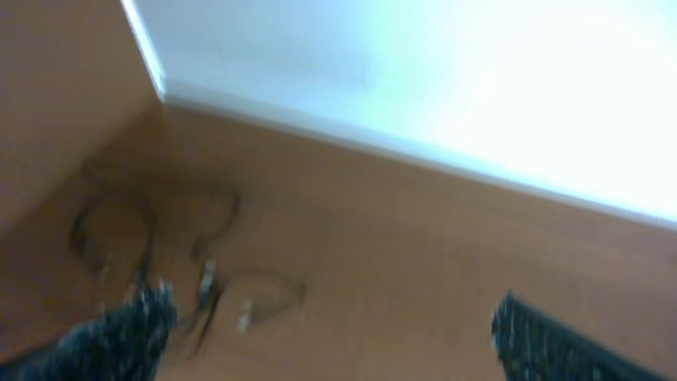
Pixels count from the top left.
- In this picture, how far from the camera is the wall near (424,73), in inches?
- 19.9 in
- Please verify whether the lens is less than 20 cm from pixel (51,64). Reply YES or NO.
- NO
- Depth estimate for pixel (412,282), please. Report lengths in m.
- 0.451 m
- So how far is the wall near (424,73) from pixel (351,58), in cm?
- 11.2 cm
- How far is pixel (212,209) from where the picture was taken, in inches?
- 20.1 in
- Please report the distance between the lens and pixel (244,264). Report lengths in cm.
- 45.5 cm
